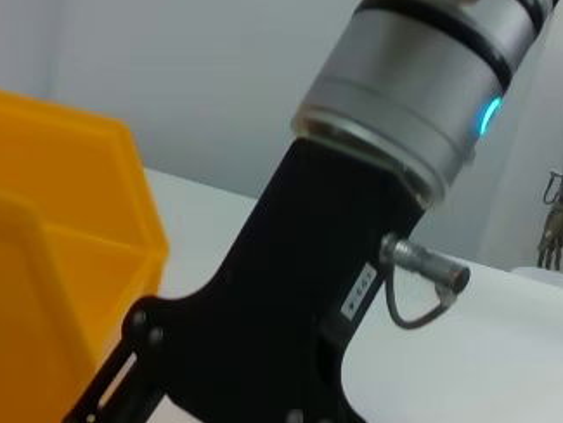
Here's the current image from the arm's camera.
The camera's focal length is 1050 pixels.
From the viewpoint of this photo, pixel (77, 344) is 40.9 cm away.
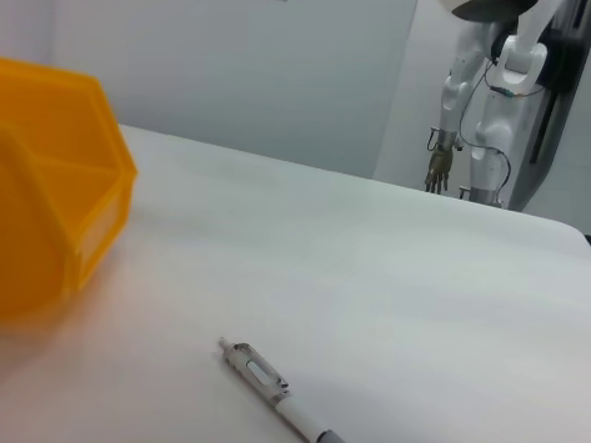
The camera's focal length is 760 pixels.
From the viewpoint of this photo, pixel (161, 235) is 58.5 cm away.
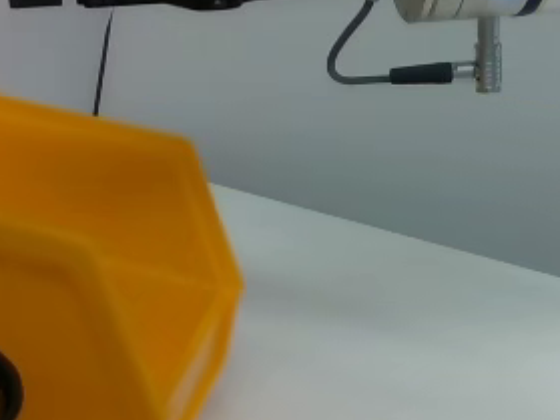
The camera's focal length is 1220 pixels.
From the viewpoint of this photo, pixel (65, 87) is 86.4 cm away.
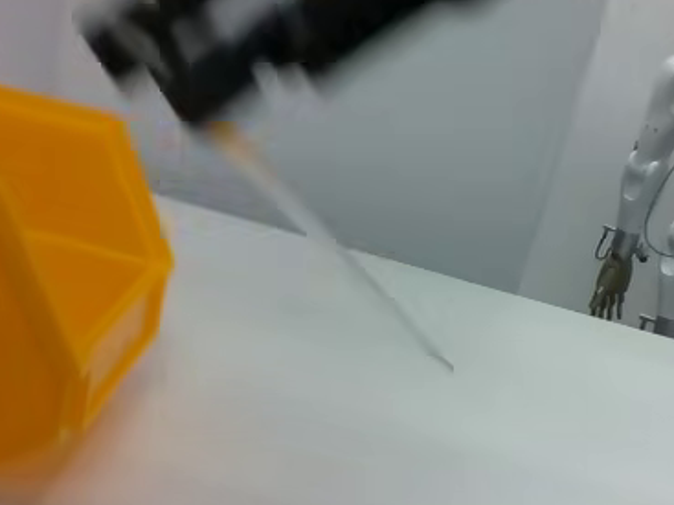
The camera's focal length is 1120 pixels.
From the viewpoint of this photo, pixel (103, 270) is 51.6 cm away.
